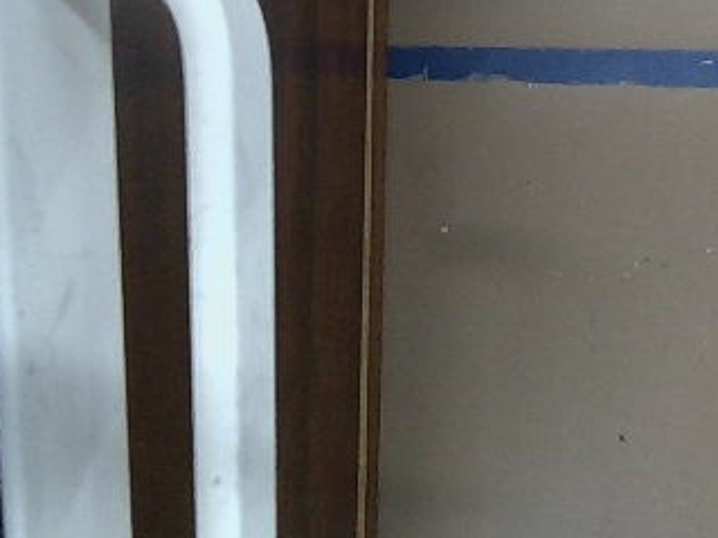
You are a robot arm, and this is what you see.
Question: Tell me the distance from the viewpoint to the spot at pixel (286, 509). Tell me briefly.
Answer: Estimated at 26.9 centimeters.

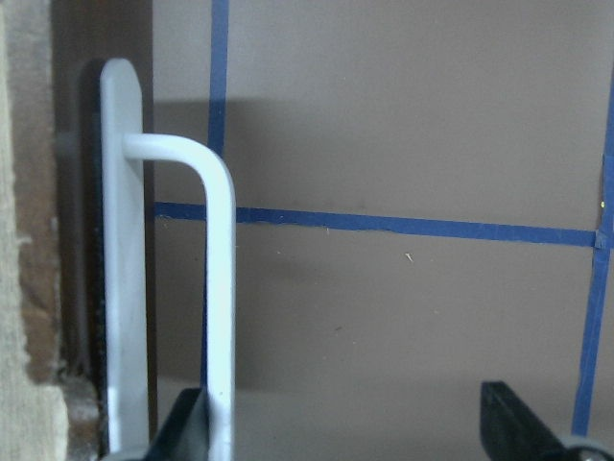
Question: Tell me the distance from the viewpoint to the spot at pixel (347, 224). Tell me briefly.
Answer: Estimated at 27.4 centimeters.

